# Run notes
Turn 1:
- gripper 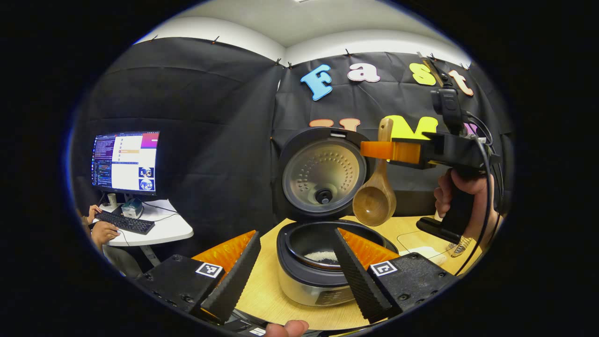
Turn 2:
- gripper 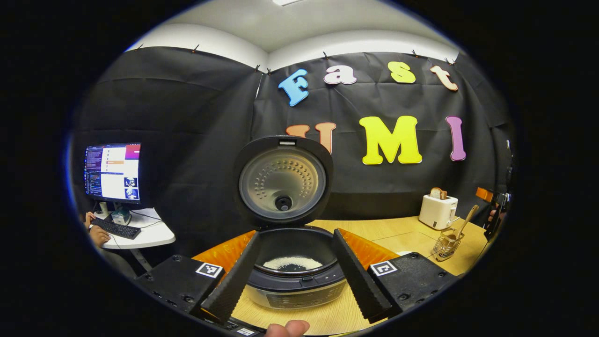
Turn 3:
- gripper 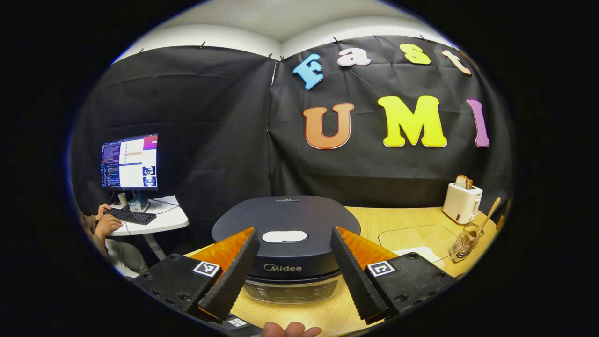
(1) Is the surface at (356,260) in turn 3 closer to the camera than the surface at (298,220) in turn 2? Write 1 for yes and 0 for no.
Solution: 1
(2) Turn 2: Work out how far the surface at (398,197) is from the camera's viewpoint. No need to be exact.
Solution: 634 millimetres
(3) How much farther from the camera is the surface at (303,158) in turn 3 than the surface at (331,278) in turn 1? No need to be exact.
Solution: 693 millimetres
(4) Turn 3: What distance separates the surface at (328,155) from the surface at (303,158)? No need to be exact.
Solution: 151 millimetres
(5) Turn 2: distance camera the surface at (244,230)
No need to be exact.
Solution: 948 millimetres
